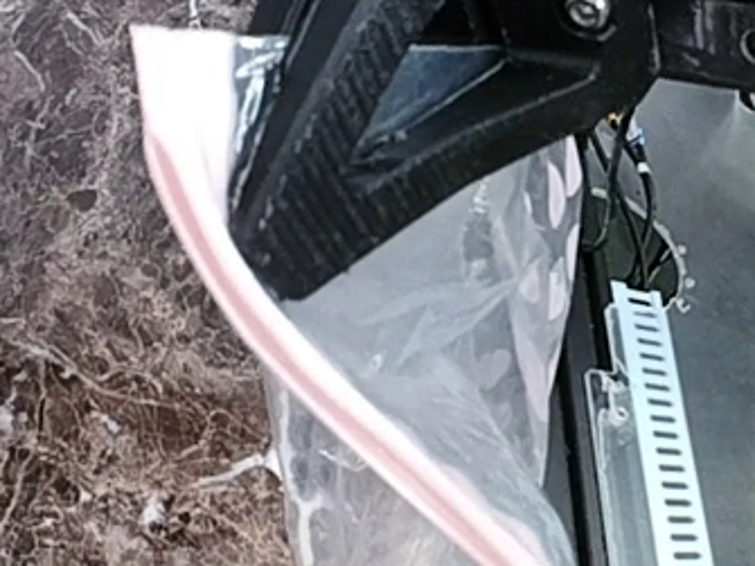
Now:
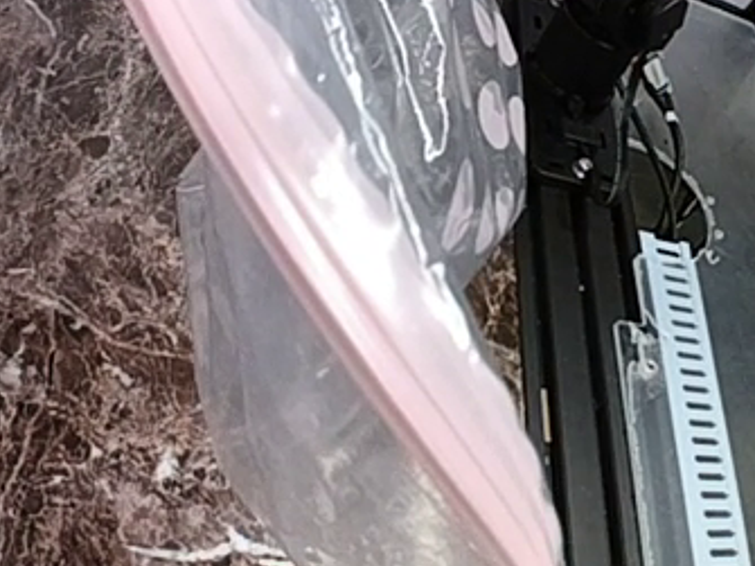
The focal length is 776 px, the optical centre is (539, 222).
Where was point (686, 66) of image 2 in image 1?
[660, 117]
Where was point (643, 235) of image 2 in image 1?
[615, 285]
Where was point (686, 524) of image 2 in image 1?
[656, 564]
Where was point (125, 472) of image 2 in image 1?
[113, 515]
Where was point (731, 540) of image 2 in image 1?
out of view
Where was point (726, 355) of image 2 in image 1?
[696, 400]
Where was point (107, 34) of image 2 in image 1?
[94, 89]
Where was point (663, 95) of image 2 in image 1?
[636, 147]
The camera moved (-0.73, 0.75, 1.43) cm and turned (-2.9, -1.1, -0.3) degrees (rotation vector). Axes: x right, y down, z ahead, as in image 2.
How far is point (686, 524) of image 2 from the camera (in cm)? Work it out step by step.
Same point in image 1: (656, 564)
Lens distortion: too large to triangulate
Depth by eye ≈ 37.8 cm
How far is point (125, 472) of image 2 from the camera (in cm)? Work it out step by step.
Same point in image 1: (113, 515)
Lens distortion: too large to triangulate
Depth by eye ≈ 27.6 cm
